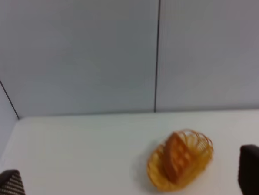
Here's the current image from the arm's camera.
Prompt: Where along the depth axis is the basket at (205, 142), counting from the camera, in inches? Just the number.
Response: 25.4

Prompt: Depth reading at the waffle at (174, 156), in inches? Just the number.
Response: 23.2

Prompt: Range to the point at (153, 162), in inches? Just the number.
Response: 24.1

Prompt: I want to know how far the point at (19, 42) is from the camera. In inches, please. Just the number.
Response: 23.7

